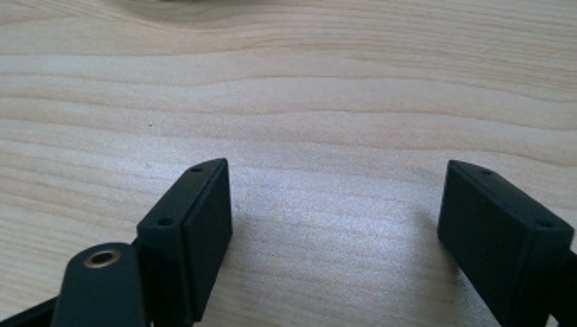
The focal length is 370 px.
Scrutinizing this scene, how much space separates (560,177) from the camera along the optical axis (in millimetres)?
111

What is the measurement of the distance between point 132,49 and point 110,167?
0.05 meters

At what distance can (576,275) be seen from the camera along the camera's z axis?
0.190 ft

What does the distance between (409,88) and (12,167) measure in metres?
0.14

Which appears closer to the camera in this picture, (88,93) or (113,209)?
(113,209)

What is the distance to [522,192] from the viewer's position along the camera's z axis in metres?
0.07

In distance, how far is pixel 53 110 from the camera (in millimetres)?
132

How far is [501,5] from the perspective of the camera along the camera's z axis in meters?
0.15

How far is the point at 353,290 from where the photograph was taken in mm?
97

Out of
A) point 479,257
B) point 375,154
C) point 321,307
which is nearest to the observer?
point 479,257

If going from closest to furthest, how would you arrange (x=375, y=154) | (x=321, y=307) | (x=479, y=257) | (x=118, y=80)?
(x=479, y=257), (x=321, y=307), (x=375, y=154), (x=118, y=80)

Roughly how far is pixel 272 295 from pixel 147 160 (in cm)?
5.9

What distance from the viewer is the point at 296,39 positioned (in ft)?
0.48

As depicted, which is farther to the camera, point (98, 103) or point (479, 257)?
point (98, 103)

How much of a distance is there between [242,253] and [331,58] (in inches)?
3.18

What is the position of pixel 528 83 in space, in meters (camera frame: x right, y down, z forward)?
(0.089, -0.030, 0.131)

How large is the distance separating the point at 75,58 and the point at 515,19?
0.18 m

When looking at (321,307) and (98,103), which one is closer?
(321,307)

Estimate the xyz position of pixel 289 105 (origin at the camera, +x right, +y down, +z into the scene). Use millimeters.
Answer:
(0, -20, 129)

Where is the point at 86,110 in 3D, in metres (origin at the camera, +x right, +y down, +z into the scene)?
(-0.070, -0.019, 0.132)

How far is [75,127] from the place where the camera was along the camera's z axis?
12.8cm

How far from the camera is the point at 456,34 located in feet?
0.47

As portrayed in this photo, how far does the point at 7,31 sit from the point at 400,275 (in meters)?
0.18
